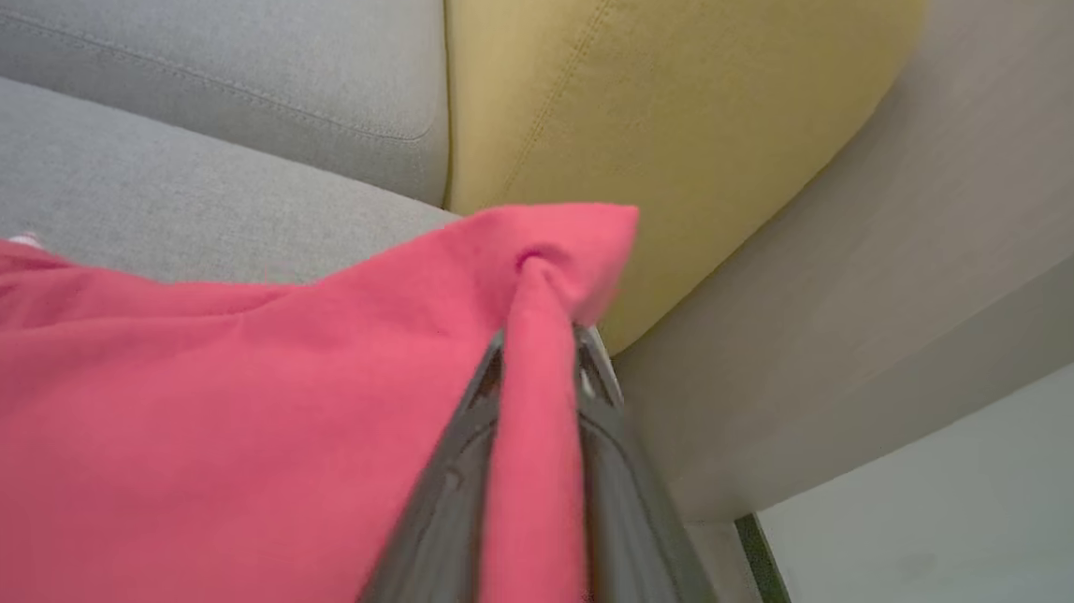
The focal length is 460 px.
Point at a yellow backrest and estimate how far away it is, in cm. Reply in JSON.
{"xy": [665, 70], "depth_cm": 34.8}
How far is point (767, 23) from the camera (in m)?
0.33
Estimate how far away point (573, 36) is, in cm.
35.1
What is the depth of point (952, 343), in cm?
37.6
